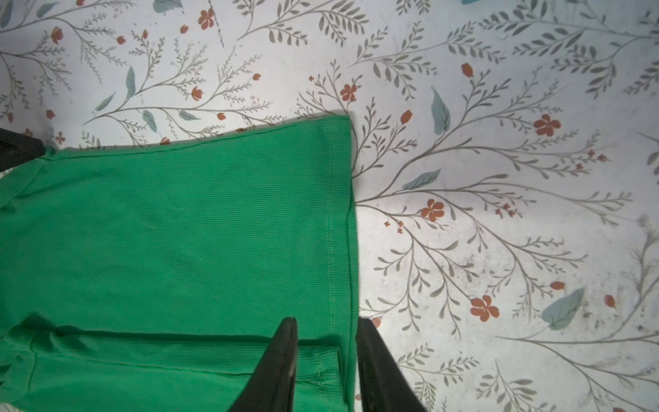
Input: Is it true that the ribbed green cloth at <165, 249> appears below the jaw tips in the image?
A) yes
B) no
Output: B
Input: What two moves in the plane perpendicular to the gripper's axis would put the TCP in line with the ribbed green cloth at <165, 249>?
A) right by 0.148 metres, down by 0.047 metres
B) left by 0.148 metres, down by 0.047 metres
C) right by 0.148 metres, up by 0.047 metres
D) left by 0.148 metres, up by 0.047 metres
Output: B
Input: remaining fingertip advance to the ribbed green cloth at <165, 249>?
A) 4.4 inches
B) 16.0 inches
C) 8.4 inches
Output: A
